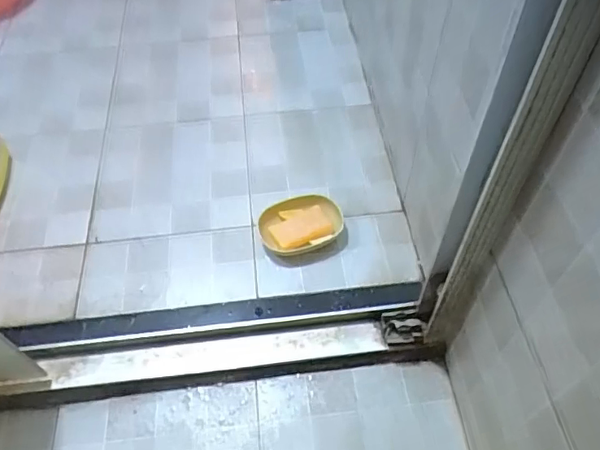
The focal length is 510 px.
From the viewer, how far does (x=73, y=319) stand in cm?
83.0

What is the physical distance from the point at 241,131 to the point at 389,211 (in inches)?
13.60

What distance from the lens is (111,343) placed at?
2.560 ft

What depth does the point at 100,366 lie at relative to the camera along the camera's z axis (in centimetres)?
77.4

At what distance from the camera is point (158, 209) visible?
0.964 meters

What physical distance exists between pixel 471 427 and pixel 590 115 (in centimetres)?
50.5

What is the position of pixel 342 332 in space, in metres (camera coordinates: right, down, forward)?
(0.067, 0.169, 0.794)

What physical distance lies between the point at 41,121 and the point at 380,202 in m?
0.822

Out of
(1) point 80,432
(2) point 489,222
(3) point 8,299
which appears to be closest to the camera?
(2) point 489,222

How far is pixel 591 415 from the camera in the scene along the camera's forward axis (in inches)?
16.82

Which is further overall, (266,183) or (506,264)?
(266,183)

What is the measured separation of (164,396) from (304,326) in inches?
9.33

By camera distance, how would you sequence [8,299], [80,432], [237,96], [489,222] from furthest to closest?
1. [237,96]
2. [8,299]
3. [80,432]
4. [489,222]

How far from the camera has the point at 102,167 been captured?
1022 mm

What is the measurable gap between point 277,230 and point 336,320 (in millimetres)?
199

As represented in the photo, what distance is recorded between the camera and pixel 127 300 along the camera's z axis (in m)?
0.843

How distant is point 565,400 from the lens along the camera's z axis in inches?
17.98

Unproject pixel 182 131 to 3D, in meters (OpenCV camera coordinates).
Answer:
(-0.258, -0.207, 1.115)

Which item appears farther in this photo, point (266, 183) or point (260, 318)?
point (266, 183)

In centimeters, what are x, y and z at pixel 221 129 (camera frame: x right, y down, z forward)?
(-16.7, -20.4, 108.2)

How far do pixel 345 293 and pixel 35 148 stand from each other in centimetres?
77.9

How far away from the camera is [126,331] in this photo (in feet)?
2.583

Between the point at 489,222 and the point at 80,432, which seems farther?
the point at 80,432
